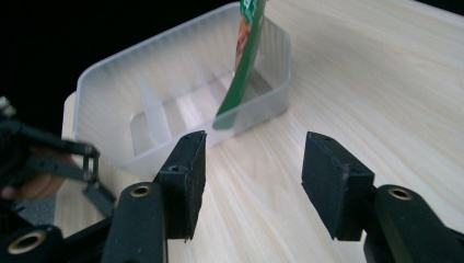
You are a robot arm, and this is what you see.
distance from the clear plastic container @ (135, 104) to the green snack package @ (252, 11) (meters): 0.215
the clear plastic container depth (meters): 0.358
